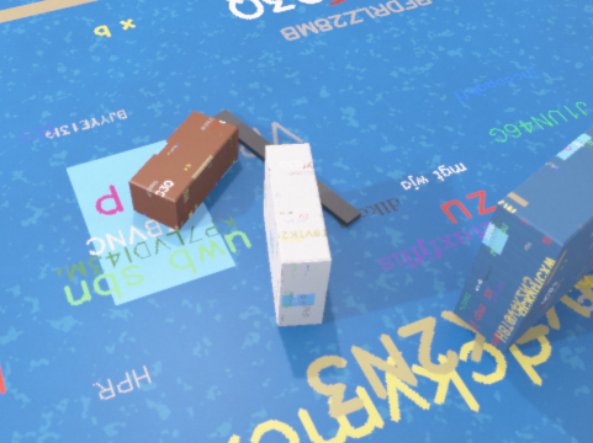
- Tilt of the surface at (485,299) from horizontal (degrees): 90
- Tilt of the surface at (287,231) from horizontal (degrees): 0
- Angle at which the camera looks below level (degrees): 50
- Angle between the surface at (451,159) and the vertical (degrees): 90
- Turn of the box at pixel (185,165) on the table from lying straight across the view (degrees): 63
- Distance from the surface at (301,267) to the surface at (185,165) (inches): 4
